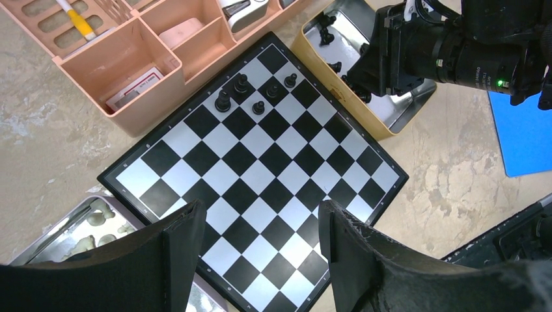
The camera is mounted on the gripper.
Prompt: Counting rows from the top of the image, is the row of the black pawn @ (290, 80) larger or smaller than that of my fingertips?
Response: smaller

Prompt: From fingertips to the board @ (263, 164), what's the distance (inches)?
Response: around 7.8 in

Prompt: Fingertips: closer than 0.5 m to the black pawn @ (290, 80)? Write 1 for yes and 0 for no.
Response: 1

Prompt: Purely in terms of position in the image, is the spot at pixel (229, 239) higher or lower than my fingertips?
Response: lower

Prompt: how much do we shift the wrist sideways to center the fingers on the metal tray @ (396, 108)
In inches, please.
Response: right 7.3 in

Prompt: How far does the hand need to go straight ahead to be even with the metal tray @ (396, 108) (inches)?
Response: around 10.3 in

